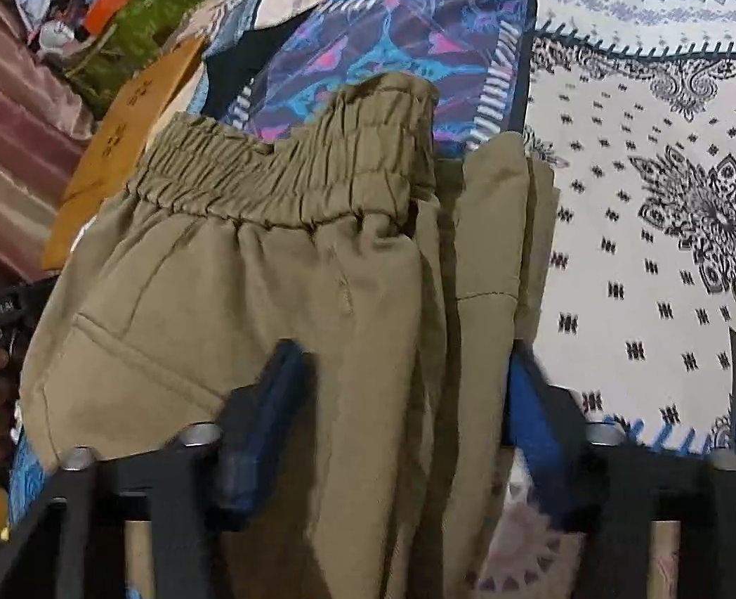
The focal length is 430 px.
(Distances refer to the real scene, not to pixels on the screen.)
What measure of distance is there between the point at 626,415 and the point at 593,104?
0.18 m

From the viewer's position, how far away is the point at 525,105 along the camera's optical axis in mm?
194

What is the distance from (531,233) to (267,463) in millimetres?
112

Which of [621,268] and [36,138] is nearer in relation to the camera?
[621,268]

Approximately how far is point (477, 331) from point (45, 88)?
2.09 metres

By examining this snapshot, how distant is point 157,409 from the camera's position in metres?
0.13

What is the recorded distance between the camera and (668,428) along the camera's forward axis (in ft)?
0.34

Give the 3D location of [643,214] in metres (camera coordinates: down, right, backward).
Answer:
(-0.033, 0.115, -0.153)

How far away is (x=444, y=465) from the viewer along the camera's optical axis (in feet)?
0.34

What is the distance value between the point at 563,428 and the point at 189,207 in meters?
0.17

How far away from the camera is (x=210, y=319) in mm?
144

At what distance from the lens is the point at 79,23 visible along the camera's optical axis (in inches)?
48.38

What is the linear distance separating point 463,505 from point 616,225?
0.392 ft

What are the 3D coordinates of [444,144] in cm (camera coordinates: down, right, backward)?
(-6.9, 3.4, -18.5)

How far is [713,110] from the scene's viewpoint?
0.601 ft

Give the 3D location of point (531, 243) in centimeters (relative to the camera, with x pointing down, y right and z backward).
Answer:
(-1.8, 5.5, -13.9)

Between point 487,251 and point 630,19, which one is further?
point 630,19

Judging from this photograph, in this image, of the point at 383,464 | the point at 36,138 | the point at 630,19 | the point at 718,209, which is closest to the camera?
the point at 383,464

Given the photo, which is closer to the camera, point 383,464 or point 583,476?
point 583,476

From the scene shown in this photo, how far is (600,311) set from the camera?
125 millimetres

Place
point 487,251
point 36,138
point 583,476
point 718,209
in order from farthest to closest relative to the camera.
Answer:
point 36,138 → point 718,209 → point 487,251 → point 583,476

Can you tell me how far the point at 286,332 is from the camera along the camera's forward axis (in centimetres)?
13.4

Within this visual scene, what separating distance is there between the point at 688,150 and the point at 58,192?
75.25 inches
